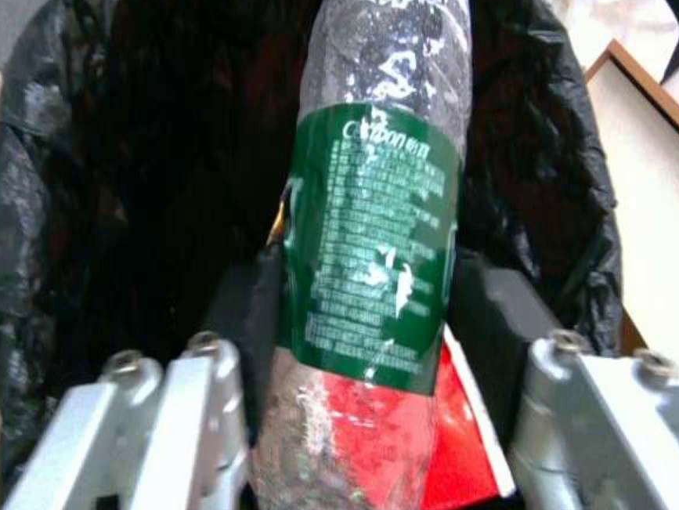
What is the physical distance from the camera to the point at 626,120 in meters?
0.55

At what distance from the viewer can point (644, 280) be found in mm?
498

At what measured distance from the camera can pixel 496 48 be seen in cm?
21.2

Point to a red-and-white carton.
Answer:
[460, 446]

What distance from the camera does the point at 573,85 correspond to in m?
0.19

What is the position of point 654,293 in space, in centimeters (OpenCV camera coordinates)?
(40.4, 3.7, 48.7)

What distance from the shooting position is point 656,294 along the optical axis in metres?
0.48

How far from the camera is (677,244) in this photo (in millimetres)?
476

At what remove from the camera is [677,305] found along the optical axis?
0.47 m

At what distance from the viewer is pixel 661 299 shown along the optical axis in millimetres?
480

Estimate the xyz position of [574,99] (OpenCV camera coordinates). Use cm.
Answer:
(11.5, -5.7, 18.7)
